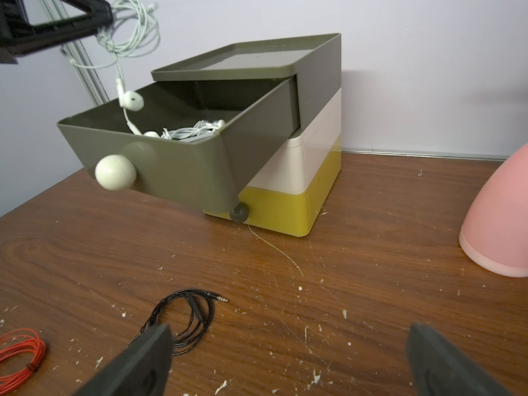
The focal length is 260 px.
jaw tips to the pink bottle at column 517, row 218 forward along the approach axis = 6.3 inches
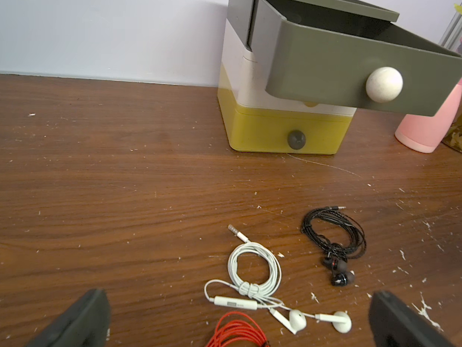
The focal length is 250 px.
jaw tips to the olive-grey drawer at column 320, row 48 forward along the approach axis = 6.4 inches
